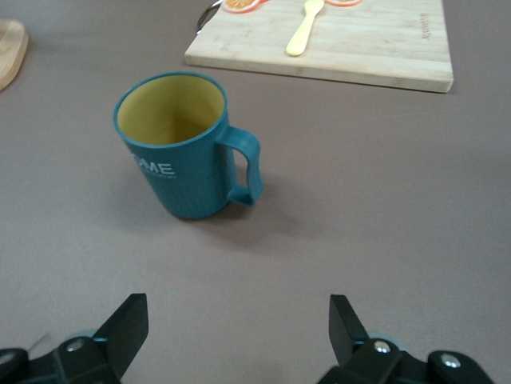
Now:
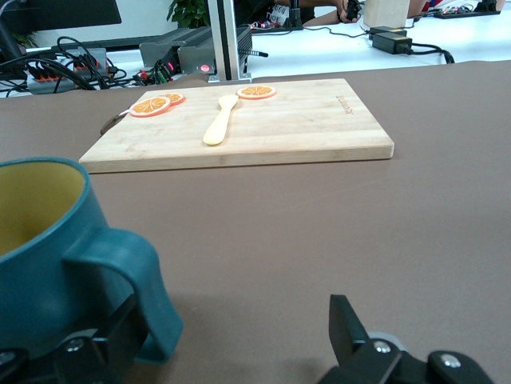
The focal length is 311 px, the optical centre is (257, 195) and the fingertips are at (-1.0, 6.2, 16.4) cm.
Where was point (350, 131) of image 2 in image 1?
[418, 60]
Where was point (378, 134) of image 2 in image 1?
[442, 68]
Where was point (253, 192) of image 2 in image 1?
[319, 104]
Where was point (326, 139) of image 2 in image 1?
[393, 66]
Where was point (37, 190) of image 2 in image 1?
[187, 93]
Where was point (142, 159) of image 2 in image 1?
[234, 60]
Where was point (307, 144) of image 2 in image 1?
[375, 68]
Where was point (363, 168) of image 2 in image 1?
[417, 98]
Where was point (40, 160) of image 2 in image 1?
[193, 74]
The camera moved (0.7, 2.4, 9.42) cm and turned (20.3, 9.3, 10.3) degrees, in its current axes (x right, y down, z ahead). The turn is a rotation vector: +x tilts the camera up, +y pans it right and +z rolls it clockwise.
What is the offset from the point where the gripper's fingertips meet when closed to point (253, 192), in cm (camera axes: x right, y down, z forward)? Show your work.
Same point in image 1: (319, 104)
Lens distortion: small
Without the rotation = (319, 104) rotated by (-20.3, -9.3, -10.3) degrees = (259, 212)
Parallax in y = 212 - 192 = 20 px
Pixels from centre = 212 - 195 = 17 px
Depth = (focal length × move down - pixels from centre × move ahead) / parallax = (311 × 2.4 - 17 × 9.42) / 20 = (746.4 - 160.14) / 20 = 586.26 / 20 = 29.3 cm
Right of the camera = (x - centre x) × depth / focal length = (253 - 257) × 29.3 / 311 = -0.4 cm
Down from the camera = (y - centre y) × depth / focal length = (192 - 195) × 29.3 / 311 = -0.3 cm
From the fingertips = (right, down, depth) - fingertips = (-0.4, -0.3, 29.3) - (-1.0, 6.2, 16.4) = (0.6, -6.5, 12.9) cm
Between the fingers? no
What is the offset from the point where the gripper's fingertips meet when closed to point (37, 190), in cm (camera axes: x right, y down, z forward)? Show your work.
Same point in image 1: (187, 93)
Lens distortion: small
Without the rotation = (187, 93) rotated by (-20.3, -9.3, -10.3) degrees = (128, 223)
Parallax in x = 128 - 37 = 91 px
Pixels from centre = 128 - 257 = -129 px
Depth = (focal length × move right - pixels from centre × move ahead) / parallax = (311 × 0.7 - (-129) × 9.42) / 91 = (217.7 - (-1215.18)) / 91 = 1432.88 / 91 = 15.7 cm
Right of the camera ≈ -11.3 cm
Down from the camera ≈ -0.2 cm
From the fingertips = (right, down, depth) - fingertips = (-11.3, -0.2, 15.7) - (-1.0, 6.2, 16.4) = (-10.3, -6.4, -0.7) cm
Between the fingers? no
